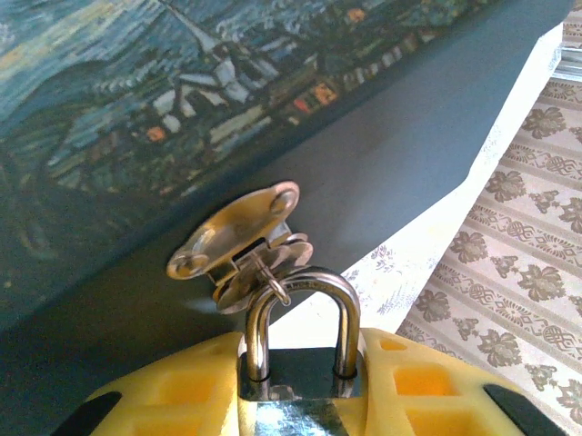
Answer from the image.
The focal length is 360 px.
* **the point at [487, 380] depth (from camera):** 0.066 m.
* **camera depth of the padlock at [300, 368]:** 0.077 m.
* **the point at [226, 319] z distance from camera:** 0.085 m.
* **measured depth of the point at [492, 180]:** 0.721 m.
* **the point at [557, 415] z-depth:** 0.579 m.
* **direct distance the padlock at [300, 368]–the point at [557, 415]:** 0.725 m.
